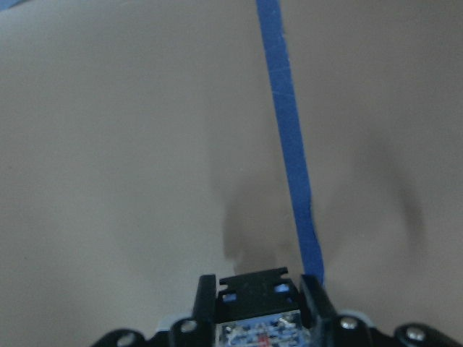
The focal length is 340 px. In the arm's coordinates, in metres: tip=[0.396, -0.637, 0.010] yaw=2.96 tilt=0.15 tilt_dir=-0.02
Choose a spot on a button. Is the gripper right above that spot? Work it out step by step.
Button: at (258, 329)
Going straight down, the gripper lands at: (257, 295)
Error right in the image ≈ 0.002 m
Error up in the image ≈ -0.002 m
Image right, in the arm's axes = (cos(yaw), sin(yaw)) = (cos(2.96), sin(2.96)) = (-0.984, 0.181)
Image up, in the arm's axes = (-sin(yaw), cos(yaw)) = (-0.181, -0.984)
Move = error right · image right + error up · image up = 0.002 · (-0.984, 0.181) + (-0.002) · (-0.181, -0.984) = (-0.002, 0.002) m
Goal = tip + move = (0.396, -0.637) + (-0.002, 0.002) = (0.394, -0.635) m
Length of the move = √((-0.002)² + 0.002²) = 0.003 m
Lined up (within 0.02 m)? 0.003 < 0.02, so yes
